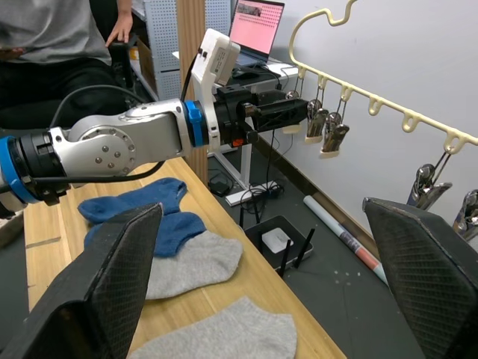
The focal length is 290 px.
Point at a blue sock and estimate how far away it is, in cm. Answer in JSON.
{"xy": [168, 191], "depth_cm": 53.9}
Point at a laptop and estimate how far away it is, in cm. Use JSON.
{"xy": [256, 19], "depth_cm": 136.6}
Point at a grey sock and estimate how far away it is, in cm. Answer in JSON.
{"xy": [206, 261], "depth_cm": 41.1}
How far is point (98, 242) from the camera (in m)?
0.073
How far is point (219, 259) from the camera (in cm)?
41.1
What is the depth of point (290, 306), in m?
0.368
